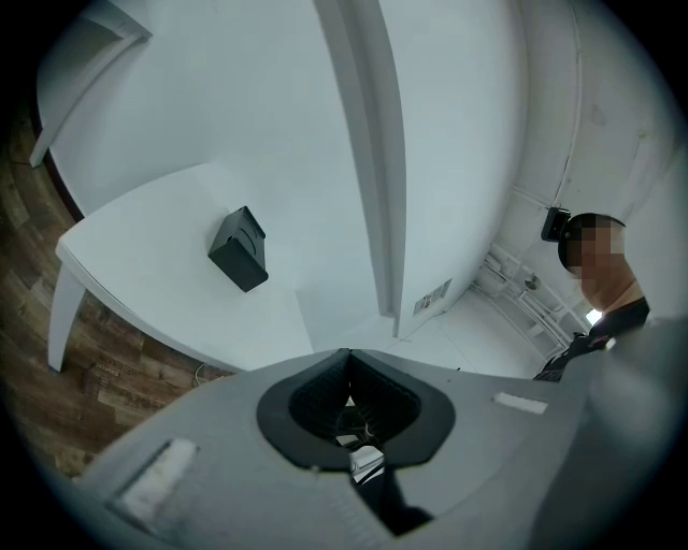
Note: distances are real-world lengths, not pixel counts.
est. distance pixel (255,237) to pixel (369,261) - 73.7 cm
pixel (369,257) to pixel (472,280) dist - 197.7 cm
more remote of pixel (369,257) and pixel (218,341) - pixel (369,257)
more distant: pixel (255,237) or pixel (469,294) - pixel (469,294)
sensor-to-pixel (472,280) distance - 201.2 cm
